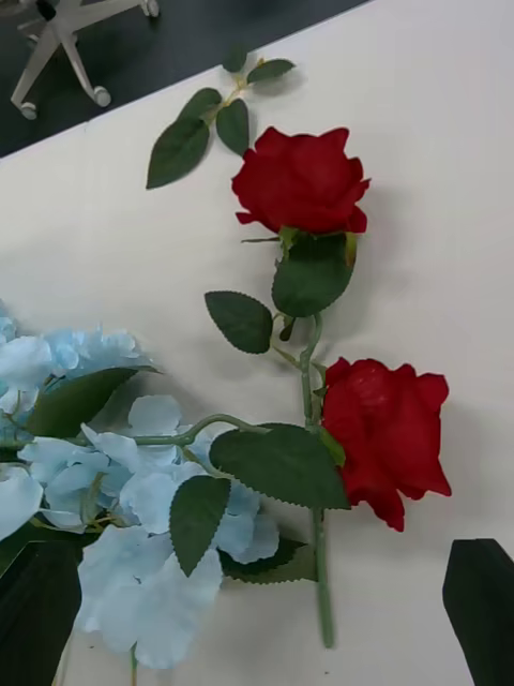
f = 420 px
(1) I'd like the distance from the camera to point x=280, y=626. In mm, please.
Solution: 252
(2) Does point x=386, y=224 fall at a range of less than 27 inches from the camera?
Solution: Yes
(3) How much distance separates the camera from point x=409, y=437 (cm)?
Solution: 20
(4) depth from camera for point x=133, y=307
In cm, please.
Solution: 36
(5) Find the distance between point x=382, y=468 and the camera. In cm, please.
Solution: 20
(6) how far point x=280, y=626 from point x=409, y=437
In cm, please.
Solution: 15
